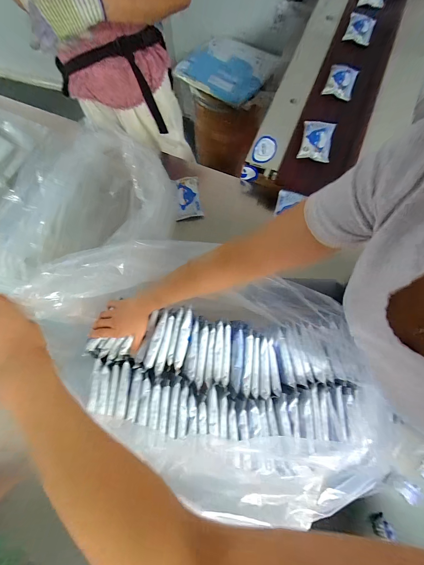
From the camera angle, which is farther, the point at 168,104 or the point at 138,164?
the point at 168,104

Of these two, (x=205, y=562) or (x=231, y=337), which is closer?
(x=205, y=562)

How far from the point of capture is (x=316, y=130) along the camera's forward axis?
28.38 inches

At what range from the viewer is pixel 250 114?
123.5 cm

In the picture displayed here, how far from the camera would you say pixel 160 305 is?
44.0cm

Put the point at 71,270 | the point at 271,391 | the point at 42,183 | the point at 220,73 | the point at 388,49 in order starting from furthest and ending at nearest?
1. the point at 220,73
2. the point at 388,49
3. the point at 42,183
4. the point at 271,391
5. the point at 71,270

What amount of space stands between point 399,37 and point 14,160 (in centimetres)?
132.3

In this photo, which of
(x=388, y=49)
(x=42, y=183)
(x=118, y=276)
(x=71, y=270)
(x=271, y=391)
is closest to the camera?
(x=71, y=270)

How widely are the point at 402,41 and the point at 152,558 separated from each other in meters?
1.29

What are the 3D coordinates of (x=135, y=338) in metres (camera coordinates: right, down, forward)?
(-0.156, 0.115, 0.496)

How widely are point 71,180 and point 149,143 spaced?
0.29 m

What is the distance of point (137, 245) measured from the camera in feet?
1.27

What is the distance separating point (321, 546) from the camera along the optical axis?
16.4cm

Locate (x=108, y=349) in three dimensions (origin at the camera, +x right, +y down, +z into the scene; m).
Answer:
(-0.217, 0.141, 0.508)

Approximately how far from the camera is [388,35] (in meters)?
0.79

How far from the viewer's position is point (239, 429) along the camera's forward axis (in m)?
0.46

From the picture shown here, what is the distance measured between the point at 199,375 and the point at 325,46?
132.6cm

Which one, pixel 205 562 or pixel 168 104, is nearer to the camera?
pixel 205 562

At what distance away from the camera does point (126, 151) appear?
0.71 meters

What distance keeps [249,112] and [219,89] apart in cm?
18.1

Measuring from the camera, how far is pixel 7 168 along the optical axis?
0.80m

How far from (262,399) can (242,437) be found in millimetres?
79

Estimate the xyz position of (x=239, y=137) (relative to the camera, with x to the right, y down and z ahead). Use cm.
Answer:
(14.5, -76.3, 126.9)
